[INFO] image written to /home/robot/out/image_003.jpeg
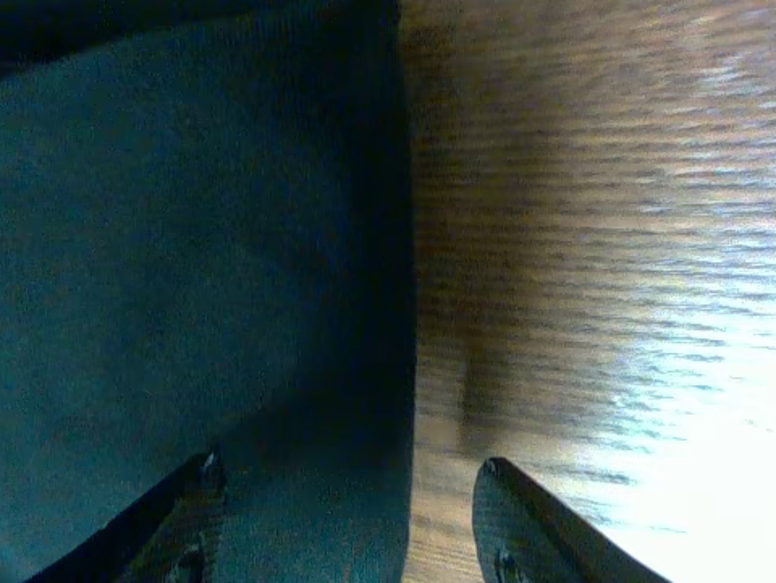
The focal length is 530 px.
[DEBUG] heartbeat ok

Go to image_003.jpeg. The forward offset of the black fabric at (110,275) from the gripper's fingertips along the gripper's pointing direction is 33 mm.
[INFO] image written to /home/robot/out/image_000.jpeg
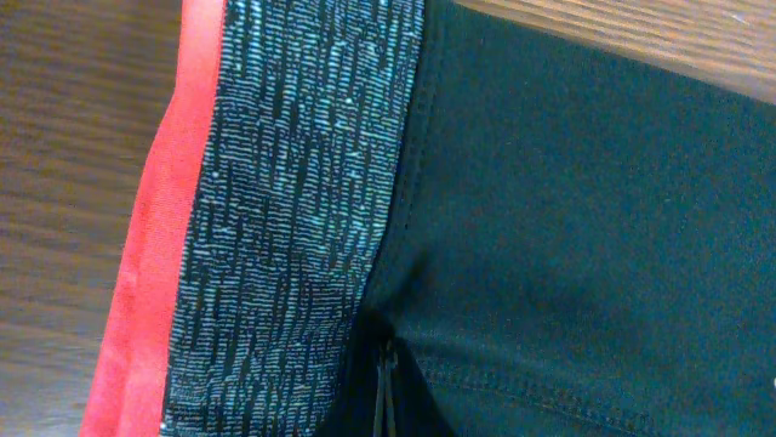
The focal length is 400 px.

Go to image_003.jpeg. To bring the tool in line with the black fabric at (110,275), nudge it left.
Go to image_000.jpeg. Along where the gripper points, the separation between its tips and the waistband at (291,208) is 17 mm.
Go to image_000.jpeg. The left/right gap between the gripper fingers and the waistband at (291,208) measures 23 mm to the left.
